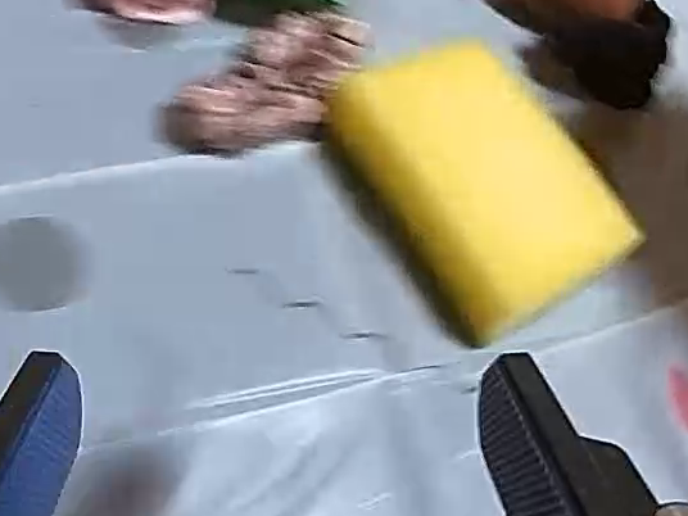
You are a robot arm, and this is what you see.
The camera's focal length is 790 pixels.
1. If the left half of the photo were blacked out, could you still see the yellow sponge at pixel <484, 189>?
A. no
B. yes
B.
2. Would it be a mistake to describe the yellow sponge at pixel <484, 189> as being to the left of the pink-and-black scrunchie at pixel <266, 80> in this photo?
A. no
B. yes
B.
